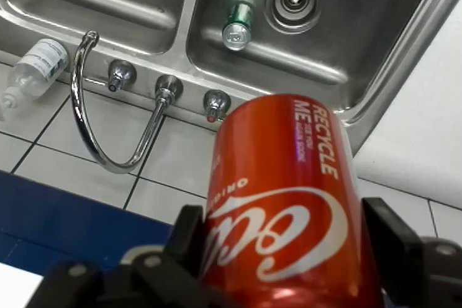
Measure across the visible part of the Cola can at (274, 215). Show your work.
Physical span ≈ 5.1 cm
Edge pixels: (205, 226), (359, 202)
Span in the image = sqrt((359 - 205)^2 + (226 - 202)^2) = 156 px
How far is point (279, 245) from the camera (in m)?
0.13
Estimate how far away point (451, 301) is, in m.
0.09
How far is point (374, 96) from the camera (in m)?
0.87
